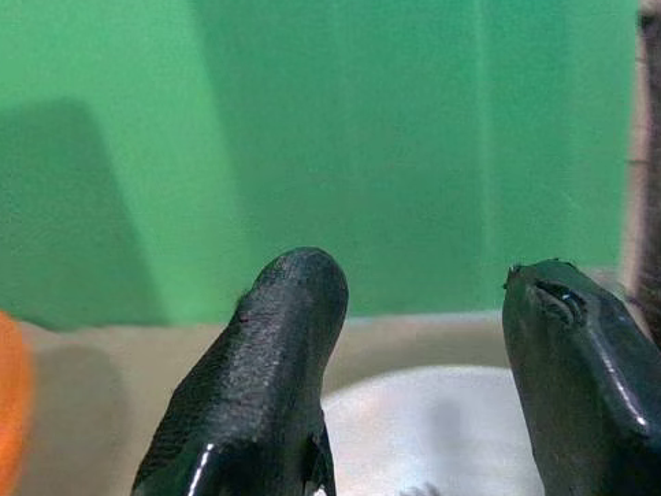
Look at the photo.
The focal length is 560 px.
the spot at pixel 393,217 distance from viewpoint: 352 millimeters
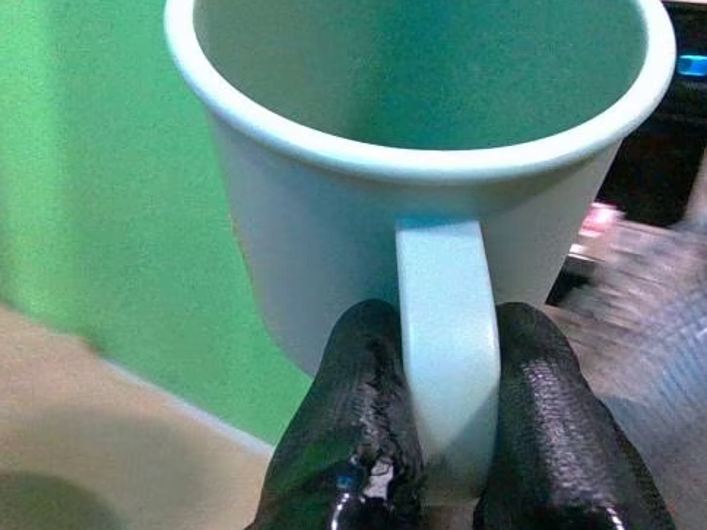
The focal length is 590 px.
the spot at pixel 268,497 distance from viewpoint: 62 millimeters
